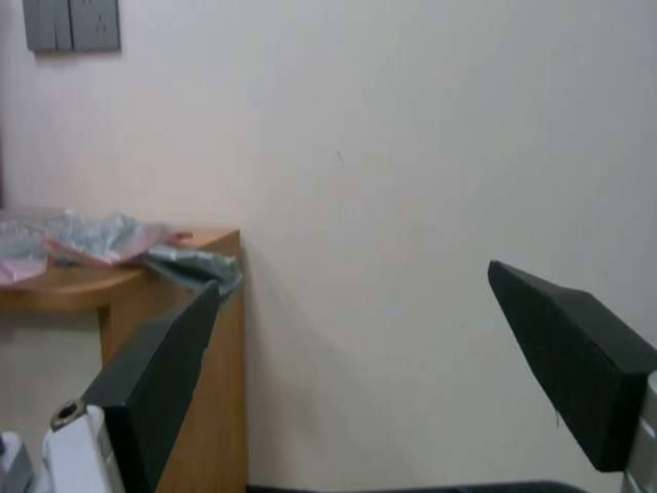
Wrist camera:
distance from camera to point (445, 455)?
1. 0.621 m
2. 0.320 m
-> 1.
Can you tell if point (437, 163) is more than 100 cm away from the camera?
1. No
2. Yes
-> 1.
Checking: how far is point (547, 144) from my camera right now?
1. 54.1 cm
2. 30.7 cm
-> 1.
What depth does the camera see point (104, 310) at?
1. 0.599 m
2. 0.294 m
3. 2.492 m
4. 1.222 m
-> 2.
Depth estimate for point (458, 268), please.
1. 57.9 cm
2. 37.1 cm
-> 1.
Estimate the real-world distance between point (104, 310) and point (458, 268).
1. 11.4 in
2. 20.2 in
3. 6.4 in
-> 2.
